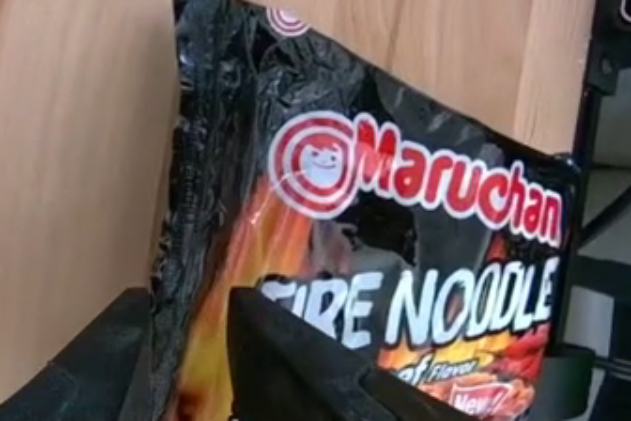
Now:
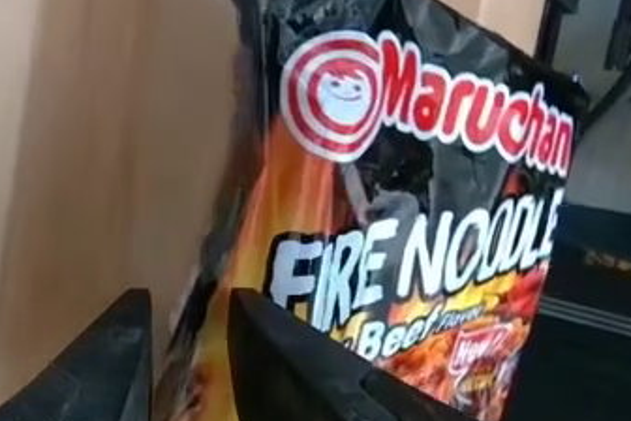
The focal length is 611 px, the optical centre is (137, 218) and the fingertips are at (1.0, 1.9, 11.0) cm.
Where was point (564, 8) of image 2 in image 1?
[602, 91]
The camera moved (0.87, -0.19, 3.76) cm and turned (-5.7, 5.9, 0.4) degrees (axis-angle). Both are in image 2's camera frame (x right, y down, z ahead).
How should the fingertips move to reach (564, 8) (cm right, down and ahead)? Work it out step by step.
Same point in image 1: (602, 91)
Lens distortion: small
Corrected for the turn = (602, 91) rotated by (5.7, -5.9, -0.4) degrees = (518, 34)
Shift in x = 518 - 564 = -46 px
Pixels from centre = 518 - 137 = 381 px
Depth = (focal length × move right - pixels from centre × move ahead) / shift = (611 × 0.87 - 381 × 3.76) / (-46) = (531.57 - 1432.56) / (-46) = -900.99 / (-46) = 19.6 cm
Right of the camera ≈ 13.9 cm
Down from the camera ≈ -6.8 cm
From the fingertips = (right, down, depth) - fingertips = (13.9, -6.8, 19.6) - (1.0, 1.9, 11.0) = (12.9, -8.7, 8.6) cm
Is that point where the fingertips would close? no
